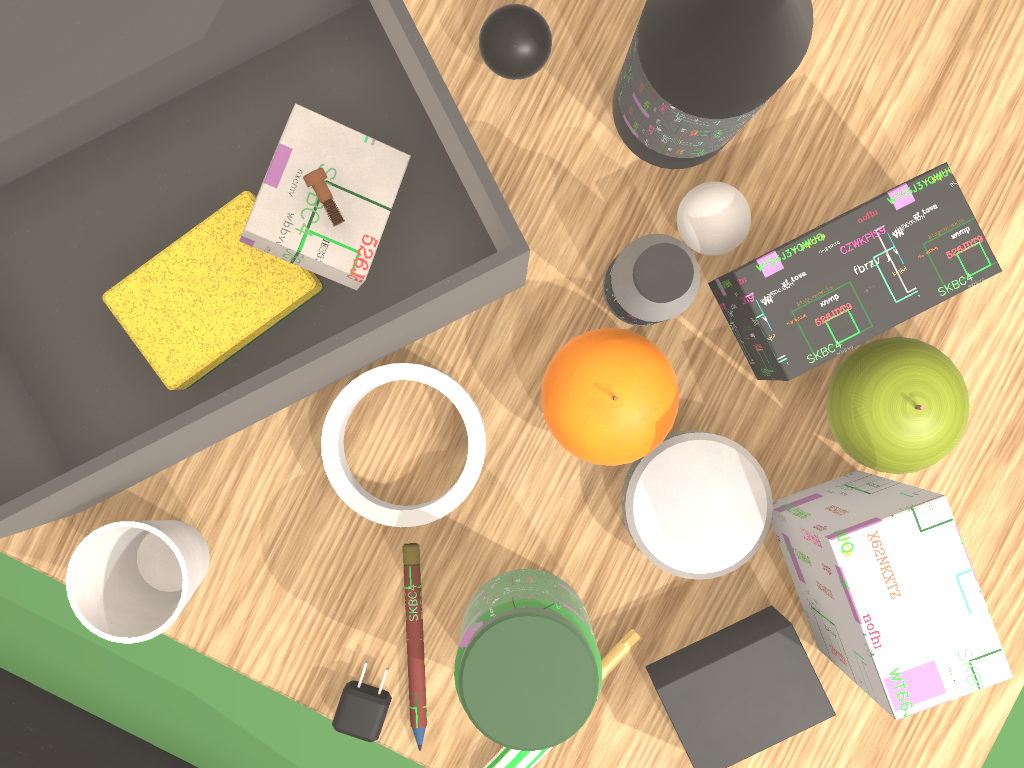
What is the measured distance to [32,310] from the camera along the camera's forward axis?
750 millimetres

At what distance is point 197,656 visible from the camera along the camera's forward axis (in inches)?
55.79

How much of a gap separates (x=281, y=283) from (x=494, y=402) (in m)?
0.14

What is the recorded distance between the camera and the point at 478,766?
755 millimetres

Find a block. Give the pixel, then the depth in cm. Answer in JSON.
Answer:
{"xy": [740, 690], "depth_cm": 69.9}

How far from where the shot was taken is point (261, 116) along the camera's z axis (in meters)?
0.75

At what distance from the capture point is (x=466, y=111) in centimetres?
75.1

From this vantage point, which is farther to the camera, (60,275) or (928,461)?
(60,275)

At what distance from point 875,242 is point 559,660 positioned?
275 mm

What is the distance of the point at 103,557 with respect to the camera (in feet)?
2.30

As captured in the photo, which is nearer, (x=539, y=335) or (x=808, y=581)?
(x=808, y=581)

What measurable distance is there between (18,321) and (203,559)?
183 millimetres

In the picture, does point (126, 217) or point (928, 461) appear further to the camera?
point (126, 217)

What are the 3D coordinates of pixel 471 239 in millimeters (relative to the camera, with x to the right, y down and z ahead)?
(-24, -86, 749)

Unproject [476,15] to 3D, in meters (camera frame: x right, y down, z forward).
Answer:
(-0.021, -0.221, 0.751)

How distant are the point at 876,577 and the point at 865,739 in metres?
0.20

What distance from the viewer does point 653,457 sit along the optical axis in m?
0.72

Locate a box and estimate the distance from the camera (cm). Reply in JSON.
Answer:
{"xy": [353, 189], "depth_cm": 71.1}

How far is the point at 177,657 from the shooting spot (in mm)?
1417
